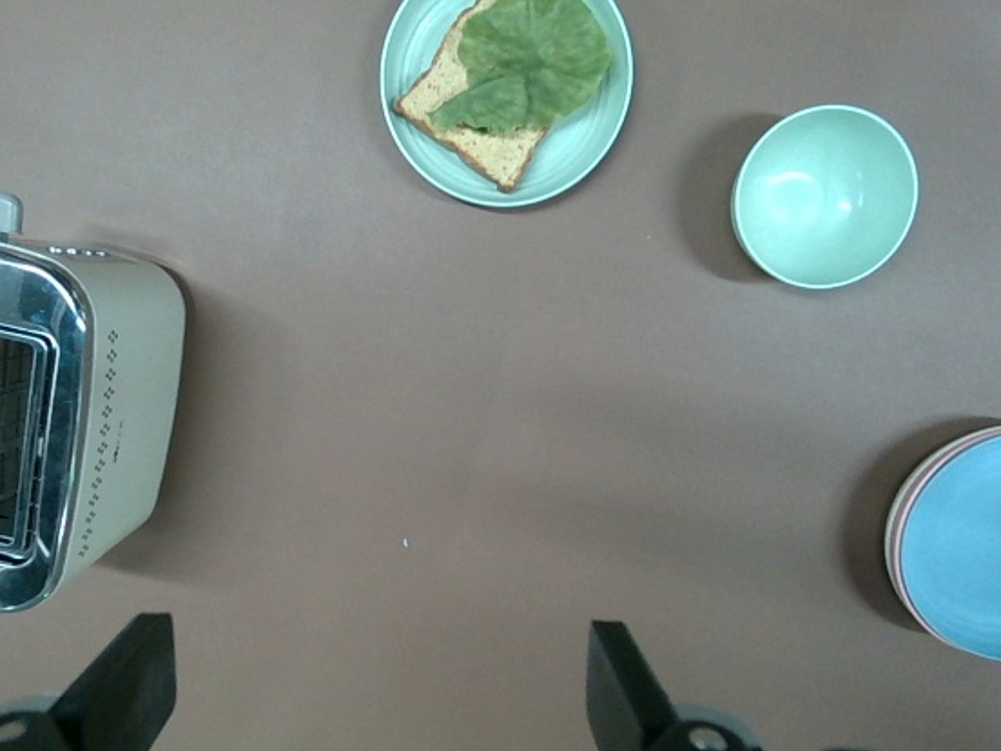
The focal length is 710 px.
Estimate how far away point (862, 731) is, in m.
0.639
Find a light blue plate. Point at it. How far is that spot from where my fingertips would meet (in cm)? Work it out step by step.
Where the fingertips would meet: at (382, 658), depth ≈ 16.4 cm
Light blue plate: at (579, 140), depth ≈ 57.1 cm
Ahead = object depth - fingertip depth = 57.1 - 16.4 = 40.7 cm
Right of the fingertips ≈ 13.5 cm
Down from the fingertips ≈ -26.7 cm
Total distance = √(ahead² + right² + down²) = √(40.7² + 13.5² + (-26.7)²) = 50.5 cm
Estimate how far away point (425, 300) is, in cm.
60.4
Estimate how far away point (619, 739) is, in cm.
12.4
